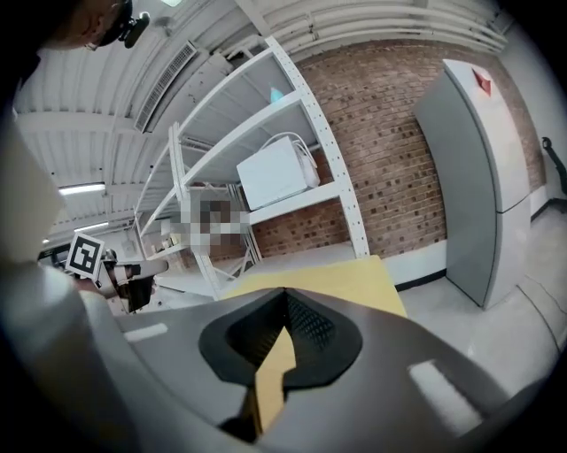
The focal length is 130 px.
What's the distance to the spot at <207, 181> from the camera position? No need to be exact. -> 93 centimeters
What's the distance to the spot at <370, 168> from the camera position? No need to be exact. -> 90 centimeters
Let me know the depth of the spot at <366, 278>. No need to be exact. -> 33 centimeters
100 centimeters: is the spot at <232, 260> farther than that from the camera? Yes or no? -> yes
